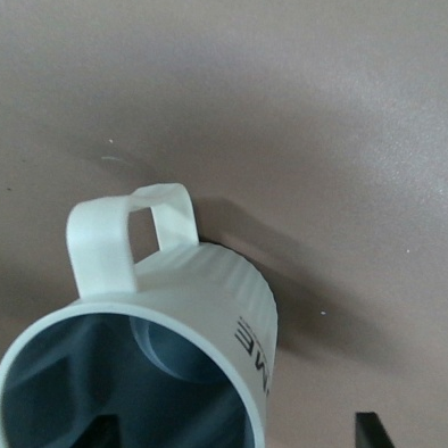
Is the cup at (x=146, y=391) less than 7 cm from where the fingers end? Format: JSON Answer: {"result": true}
